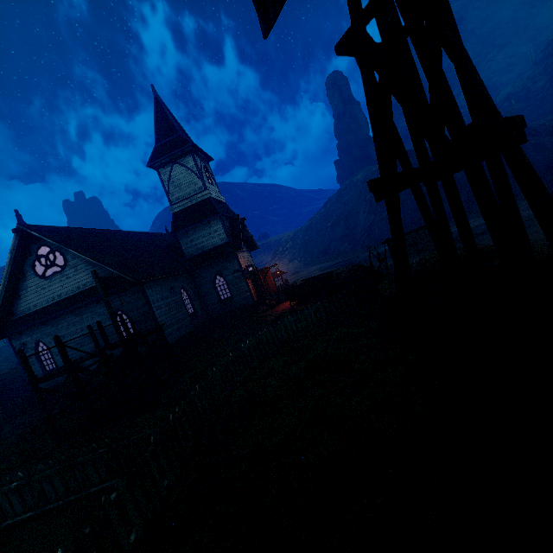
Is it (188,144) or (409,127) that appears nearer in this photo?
(409,127)

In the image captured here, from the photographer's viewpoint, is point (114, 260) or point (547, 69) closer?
point (114, 260)

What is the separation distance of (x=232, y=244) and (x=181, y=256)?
4580 mm

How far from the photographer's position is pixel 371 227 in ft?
142

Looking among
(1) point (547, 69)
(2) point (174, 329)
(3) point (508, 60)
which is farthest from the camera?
(3) point (508, 60)

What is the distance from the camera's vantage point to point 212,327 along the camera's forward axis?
21781 mm

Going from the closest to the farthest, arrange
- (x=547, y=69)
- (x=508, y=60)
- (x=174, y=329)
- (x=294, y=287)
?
(x=294, y=287)
(x=174, y=329)
(x=547, y=69)
(x=508, y=60)

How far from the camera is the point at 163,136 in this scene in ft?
70.5

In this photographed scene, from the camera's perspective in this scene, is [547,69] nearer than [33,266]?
No

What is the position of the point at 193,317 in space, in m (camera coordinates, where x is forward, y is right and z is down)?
(19.30, -5.82, 2.86)

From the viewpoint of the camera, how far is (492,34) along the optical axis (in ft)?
261

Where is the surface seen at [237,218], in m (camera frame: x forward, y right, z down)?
(22.05, -3.13, -4.65)

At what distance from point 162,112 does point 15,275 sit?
50.3 ft

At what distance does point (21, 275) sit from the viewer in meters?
16.5

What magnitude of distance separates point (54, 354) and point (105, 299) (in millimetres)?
9780

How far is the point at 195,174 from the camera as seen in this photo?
2083 centimetres

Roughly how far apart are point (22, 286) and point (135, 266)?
7188mm

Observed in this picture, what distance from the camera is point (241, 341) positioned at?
14477 mm

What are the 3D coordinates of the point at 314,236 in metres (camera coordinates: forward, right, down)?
(62.25, 8.46, -9.05)

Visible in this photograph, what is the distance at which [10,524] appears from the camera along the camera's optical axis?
19.4 feet

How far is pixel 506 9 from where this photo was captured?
79438 mm

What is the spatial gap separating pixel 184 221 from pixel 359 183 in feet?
151

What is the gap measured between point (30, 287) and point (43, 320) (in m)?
2.28
